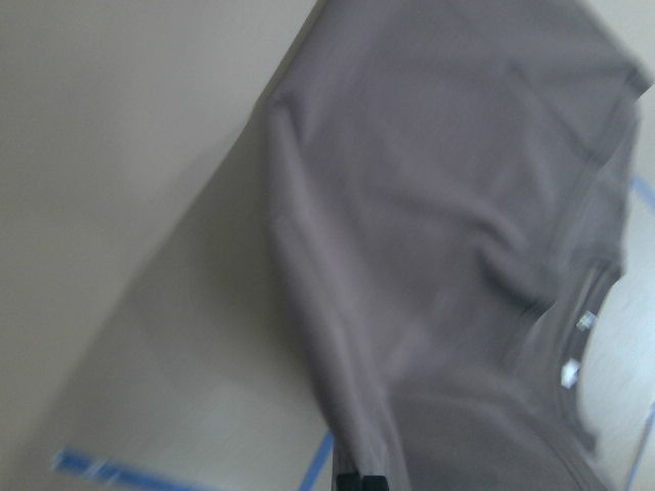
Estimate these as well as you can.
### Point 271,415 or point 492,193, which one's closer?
Comparing point 492,193 with point 271,415, the nearer to the camera is point 271,415.

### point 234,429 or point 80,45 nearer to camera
Of point 234,429 and point 80,45, the shallower in depth is point 80,45.

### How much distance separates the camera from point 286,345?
The camera is separated from point 286,345 by 12.4 inches.

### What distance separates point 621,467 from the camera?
The estimated depth of point 621,467 from the camera is 19.8 inches.

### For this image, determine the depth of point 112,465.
Measured from the camera, point 112,465 is 10.7 inches away.

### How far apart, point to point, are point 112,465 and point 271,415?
The segment joining point 112,465 and point 271,415 has a length of 3.8 inches.

